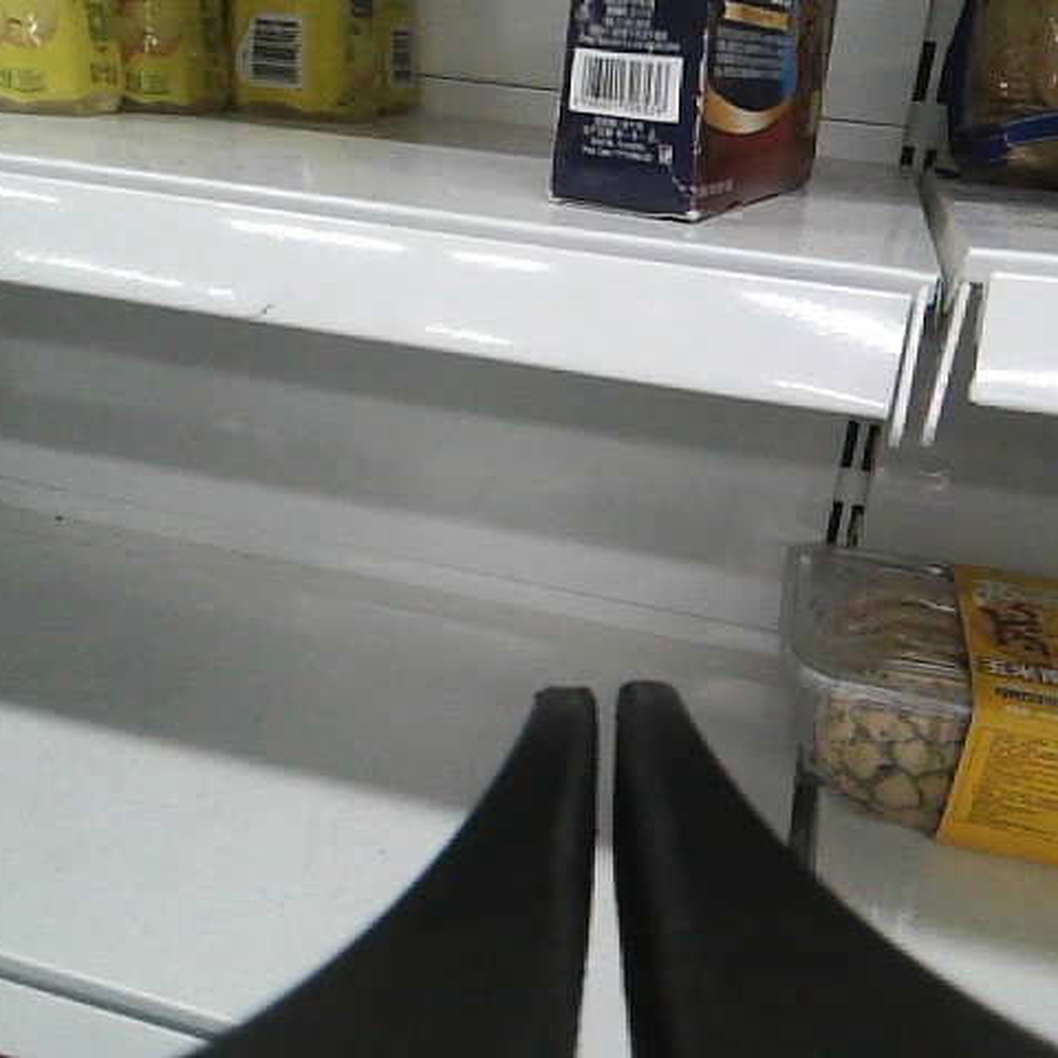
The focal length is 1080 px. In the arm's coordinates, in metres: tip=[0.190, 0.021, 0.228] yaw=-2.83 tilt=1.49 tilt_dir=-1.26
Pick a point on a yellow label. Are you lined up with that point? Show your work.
Yellow label: at (1032, 730)
Where the gripper would land if lowered straight down: below the image
Offset right in the image ~ 0.202 m
Offset up in the image ~ 0.281 m
Image right, in the arm's axes = (cos(yaw), sin(yaw)) = (cos(-2.83), sin(-2.83)) = (-0.952, -0.307)
Image up, in the arm's axes = (-sin(yaw), cos(yaw)) = (0.307, -0.952)
Move = offset right * image right + offset up * image up = 0.202 * (-0.952, -0.307) + 0.281 * (0.307, -0.952) = (-0.106, -0.330) m
Goal = tip + move = (0.190, 0.021) + (-0.106, -0.330) = (0.084, -0.309) m
Distance to move = sqrt((-0.106)**2 + (-0.330)**2) = 0.347 m
Lined up (within 0.02 m)? 0.347 >= 0.02, so no
